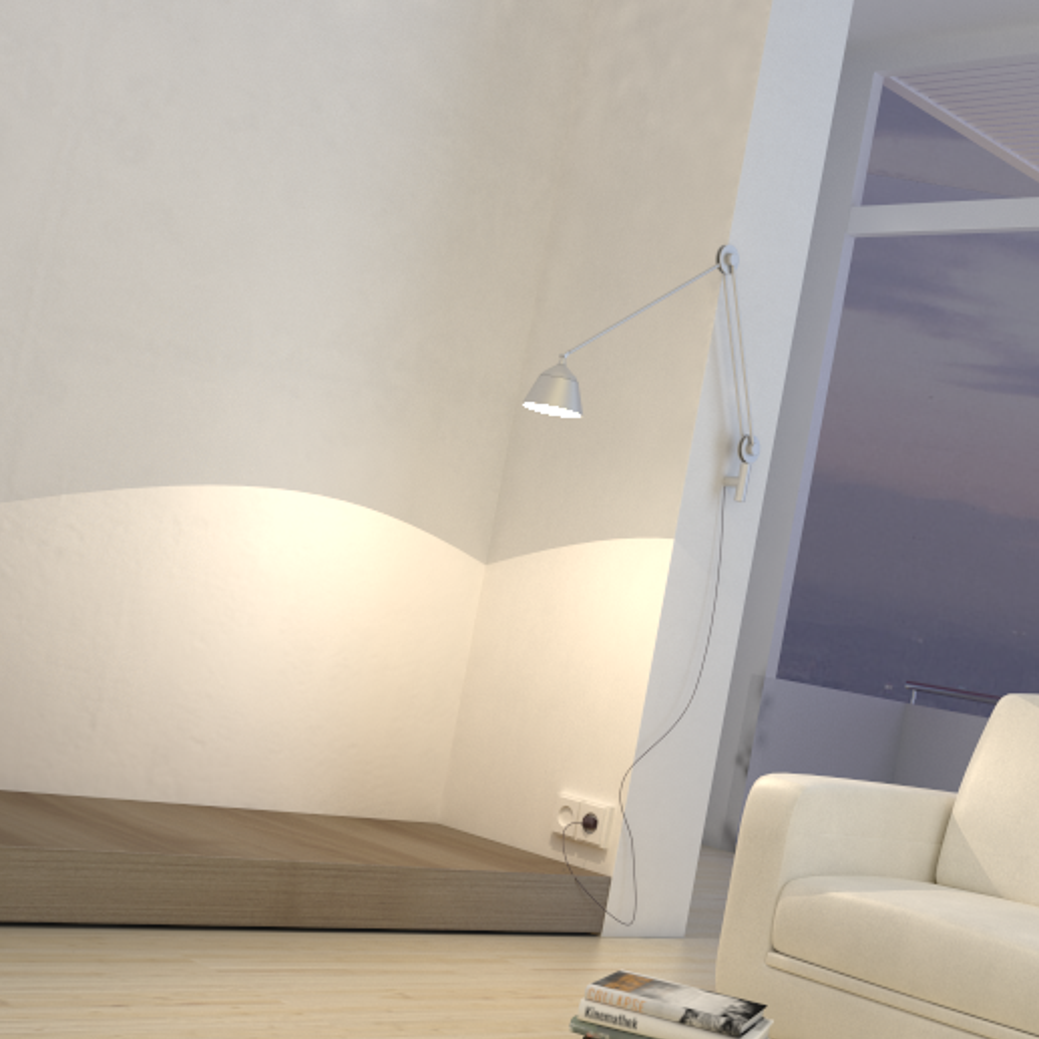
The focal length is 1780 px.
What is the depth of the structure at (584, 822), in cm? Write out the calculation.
Edges: (555, 810), (613, 827)
Physical span ≈ 16.6 cm
Span in the image = √((613 - 555)² + (827 - 810)²) = 60 px
Distance from the camera = focal length · physical span / span in the image = 1780 · 16.6 / 60 = 492.5 cm
